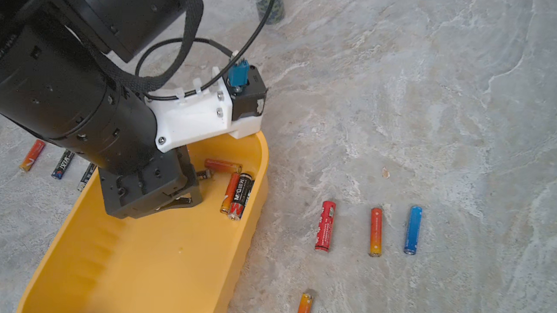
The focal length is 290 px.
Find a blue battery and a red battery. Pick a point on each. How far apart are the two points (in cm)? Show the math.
Blue battery: pixel (413, 230), depth: about 27.1 cm
Red battery: pixel (327, 217), depth: about 28.5 cm
Difference across the image: about 7.9 cm
Depth difference = 28.5 - 27.1 = 1.4 cm
Straight-line distance = sqrt(difference across the image^2 + depth difference^2) = sqrt(7.9^2 + 1.4^2) = 8.0 cm
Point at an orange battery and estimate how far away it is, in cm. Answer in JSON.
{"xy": [303, 311], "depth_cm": 26.0}
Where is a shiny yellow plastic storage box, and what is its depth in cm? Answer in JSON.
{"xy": [125, 300], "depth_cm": 29.9}
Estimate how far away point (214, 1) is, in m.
0.483
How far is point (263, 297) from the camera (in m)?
0.279
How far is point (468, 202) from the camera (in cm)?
28.1
